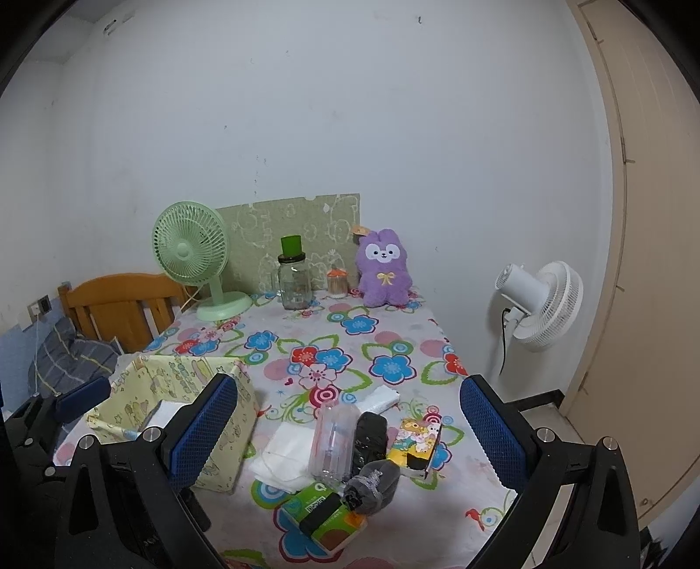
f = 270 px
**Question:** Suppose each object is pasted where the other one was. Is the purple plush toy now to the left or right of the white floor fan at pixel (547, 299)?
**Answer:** Right.

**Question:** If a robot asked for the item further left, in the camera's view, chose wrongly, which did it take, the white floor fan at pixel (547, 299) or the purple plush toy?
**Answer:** The white floor fan.

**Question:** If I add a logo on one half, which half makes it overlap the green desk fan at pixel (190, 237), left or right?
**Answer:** Left.

